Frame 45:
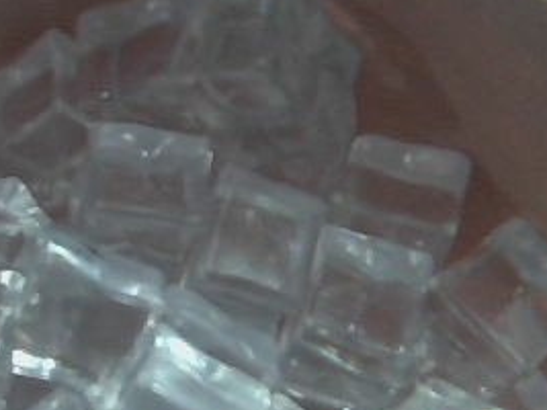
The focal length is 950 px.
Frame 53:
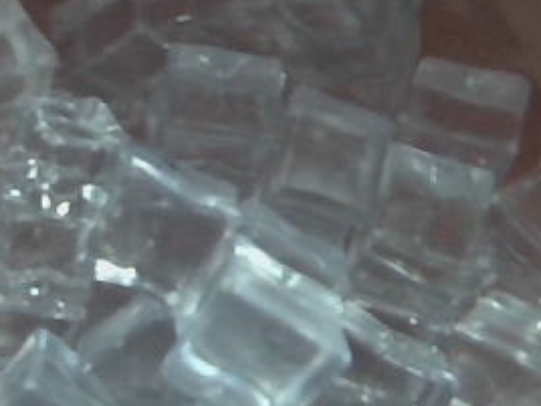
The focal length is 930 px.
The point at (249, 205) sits 0.173 meters from the camera.
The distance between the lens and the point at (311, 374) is 0.165 meters.
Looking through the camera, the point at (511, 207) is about 0.179 meters away.
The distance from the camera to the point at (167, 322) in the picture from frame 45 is 0.161 meters.
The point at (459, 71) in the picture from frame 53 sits 0.180 meters from the camera.
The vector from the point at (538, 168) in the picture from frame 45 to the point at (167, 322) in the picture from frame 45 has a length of 0.067 meters.
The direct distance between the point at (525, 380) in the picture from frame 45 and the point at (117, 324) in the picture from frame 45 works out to 0.074 meters.
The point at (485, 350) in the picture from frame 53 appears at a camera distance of 0.177 meters.
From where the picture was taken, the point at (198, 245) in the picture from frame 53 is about 0.170 meters away.
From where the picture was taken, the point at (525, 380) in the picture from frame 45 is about 0.176 meters away.
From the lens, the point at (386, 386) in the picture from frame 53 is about 0.176 meters away.
